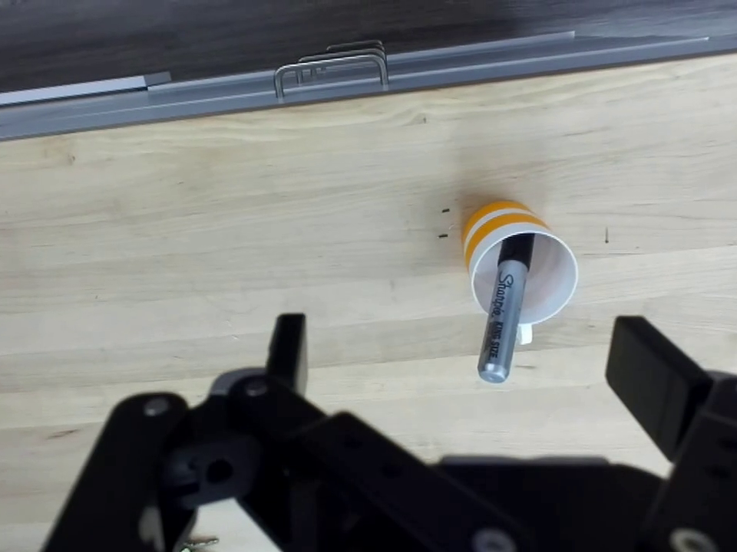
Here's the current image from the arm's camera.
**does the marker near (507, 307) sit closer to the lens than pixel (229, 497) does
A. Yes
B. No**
B.

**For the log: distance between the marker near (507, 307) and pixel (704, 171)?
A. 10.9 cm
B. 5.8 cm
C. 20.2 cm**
C.

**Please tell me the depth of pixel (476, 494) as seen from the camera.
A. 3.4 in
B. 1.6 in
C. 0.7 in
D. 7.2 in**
A.

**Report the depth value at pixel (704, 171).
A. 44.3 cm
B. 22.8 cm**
A.

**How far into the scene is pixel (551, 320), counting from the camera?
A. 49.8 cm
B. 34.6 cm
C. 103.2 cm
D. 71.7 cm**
A.

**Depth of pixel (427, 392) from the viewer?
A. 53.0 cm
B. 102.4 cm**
A.

